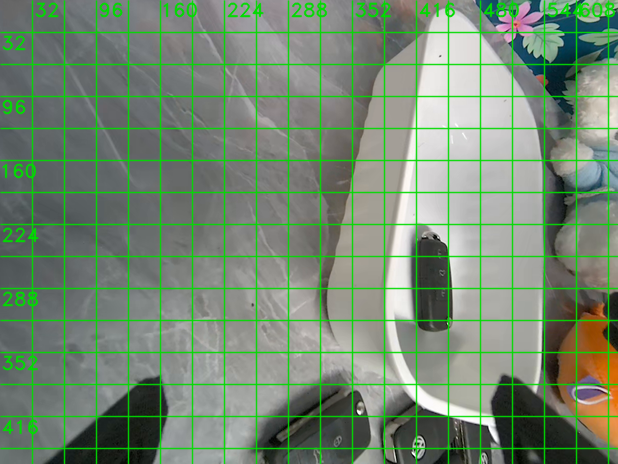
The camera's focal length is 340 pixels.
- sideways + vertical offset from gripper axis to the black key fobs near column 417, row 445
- right by 54 millimetres / down by 147 millimetres
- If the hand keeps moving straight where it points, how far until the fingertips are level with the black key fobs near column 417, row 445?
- 70 millimetres
